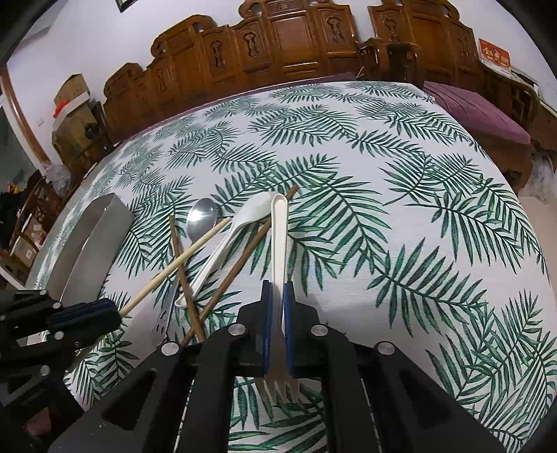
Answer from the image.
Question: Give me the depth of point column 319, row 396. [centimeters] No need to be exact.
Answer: 11 centimeters

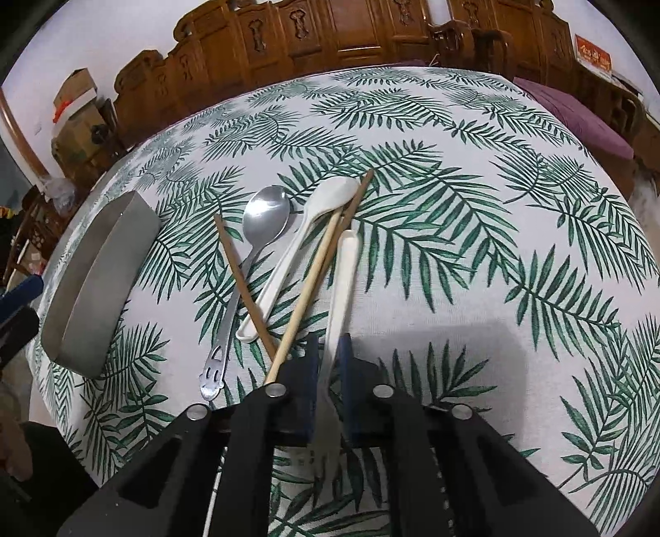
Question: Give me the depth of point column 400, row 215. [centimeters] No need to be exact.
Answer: 17 centimeters

